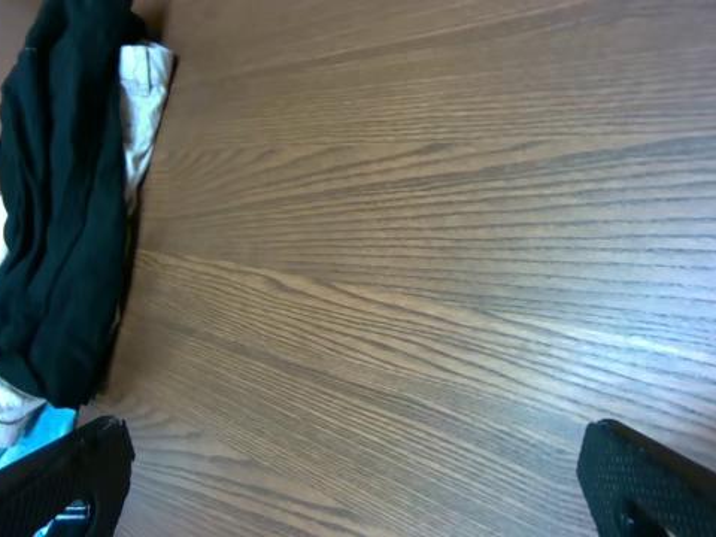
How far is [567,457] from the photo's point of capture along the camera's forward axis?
283mm

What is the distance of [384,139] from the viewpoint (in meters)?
0.404

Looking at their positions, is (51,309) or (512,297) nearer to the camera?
(512,297)

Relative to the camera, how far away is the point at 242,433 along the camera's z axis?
1.419 ft

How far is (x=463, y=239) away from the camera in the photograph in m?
0.347

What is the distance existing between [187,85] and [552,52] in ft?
1.435

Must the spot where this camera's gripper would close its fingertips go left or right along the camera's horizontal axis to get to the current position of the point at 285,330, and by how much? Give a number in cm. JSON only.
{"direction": "left", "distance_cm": 6.3}

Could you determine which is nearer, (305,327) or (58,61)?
(305,327)

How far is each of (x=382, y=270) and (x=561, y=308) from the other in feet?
0.445

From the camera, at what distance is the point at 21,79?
61.1 cm

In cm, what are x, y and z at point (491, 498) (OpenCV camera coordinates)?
(8.4, 14.4, 30.3)

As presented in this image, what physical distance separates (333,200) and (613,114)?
22.1cm

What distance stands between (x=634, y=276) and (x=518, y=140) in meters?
0.120

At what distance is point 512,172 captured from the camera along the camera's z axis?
0.336m

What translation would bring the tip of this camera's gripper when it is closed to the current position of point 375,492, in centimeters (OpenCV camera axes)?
(1.3, 12.8, 25.4)

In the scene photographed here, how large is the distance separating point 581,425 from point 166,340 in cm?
41.2

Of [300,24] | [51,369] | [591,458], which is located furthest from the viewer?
[51,369]

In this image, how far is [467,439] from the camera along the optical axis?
1.043 ft

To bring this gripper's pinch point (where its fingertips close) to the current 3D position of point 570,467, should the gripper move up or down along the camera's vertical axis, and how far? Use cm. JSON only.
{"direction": "down", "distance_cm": 8.2}

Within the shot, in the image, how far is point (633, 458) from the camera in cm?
7.8

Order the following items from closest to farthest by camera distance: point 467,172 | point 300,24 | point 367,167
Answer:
1. point 467,172
2. point 367,167
3. point 300,24

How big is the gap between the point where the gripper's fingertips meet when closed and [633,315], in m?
0.243

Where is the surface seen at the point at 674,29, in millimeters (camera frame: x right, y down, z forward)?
(194, -147, 294)

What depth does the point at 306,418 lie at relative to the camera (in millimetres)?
396

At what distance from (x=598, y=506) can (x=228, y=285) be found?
0.426 metres

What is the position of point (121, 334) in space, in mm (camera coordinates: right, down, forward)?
(-280, 79, 570)

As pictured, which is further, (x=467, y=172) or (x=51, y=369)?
(x=51, y=369)
